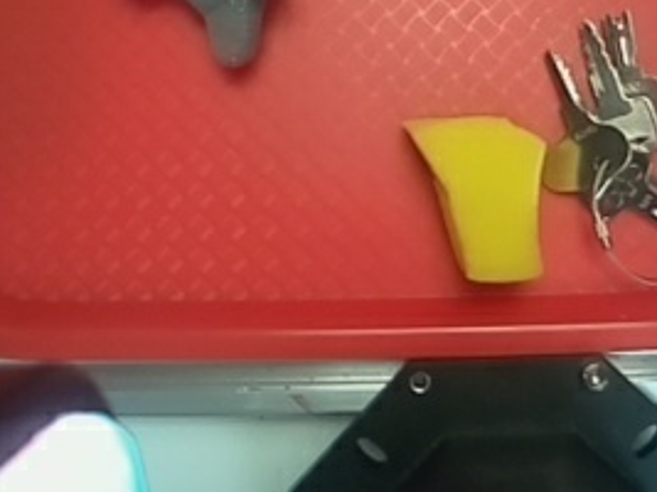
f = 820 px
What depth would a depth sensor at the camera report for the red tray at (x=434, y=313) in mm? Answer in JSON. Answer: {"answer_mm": 282}
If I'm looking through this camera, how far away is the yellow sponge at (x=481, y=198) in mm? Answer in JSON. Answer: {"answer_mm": 269}
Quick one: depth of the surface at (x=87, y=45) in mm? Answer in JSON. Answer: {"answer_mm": 299}
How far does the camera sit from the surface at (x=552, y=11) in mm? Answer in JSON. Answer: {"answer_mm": 279}
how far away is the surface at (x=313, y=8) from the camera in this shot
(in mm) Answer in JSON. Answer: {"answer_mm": 289}
